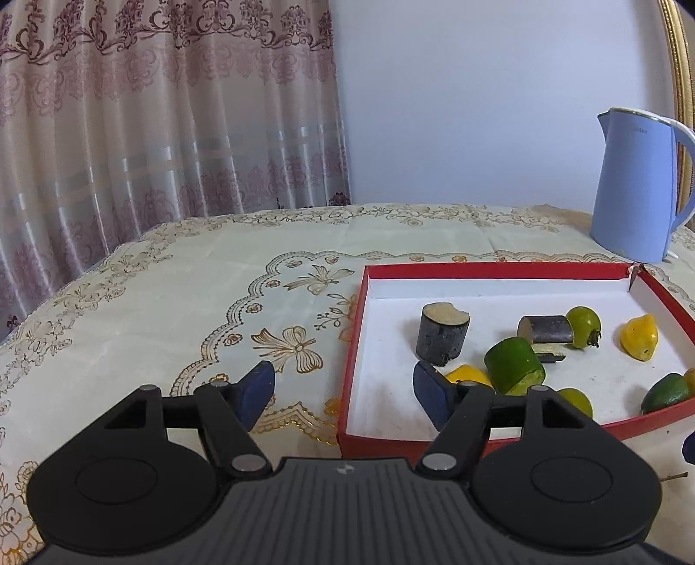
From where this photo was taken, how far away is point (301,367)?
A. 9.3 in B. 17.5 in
A
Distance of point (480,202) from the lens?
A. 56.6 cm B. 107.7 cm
B
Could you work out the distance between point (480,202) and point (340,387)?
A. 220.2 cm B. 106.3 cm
B
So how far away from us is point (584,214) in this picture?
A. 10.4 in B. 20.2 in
B
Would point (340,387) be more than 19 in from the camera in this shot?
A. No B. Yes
A
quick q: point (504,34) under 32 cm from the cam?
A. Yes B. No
B
